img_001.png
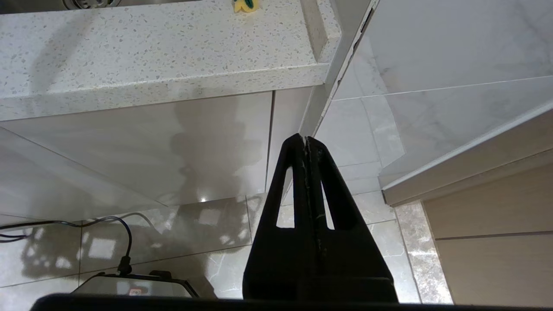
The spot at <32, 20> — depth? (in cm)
27.6

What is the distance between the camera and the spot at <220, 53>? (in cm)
27.5

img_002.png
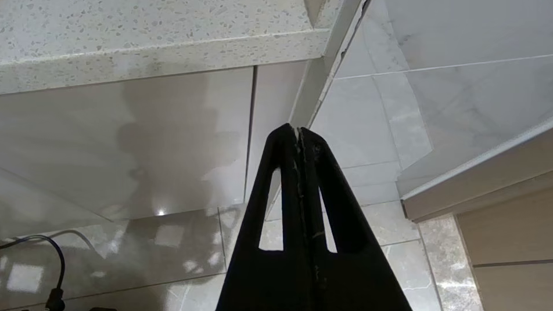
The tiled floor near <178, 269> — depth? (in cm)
94.0

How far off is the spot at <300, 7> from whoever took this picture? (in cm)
28.2

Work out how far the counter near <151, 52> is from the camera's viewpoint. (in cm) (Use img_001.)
27.1

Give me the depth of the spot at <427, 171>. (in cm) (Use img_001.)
77.2

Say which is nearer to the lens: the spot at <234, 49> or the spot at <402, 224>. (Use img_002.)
spot at <234, 49>

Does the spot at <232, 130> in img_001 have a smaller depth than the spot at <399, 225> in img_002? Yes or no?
yes

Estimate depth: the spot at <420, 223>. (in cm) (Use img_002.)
100.2

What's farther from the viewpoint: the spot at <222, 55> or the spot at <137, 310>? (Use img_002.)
spot at <137, 310>

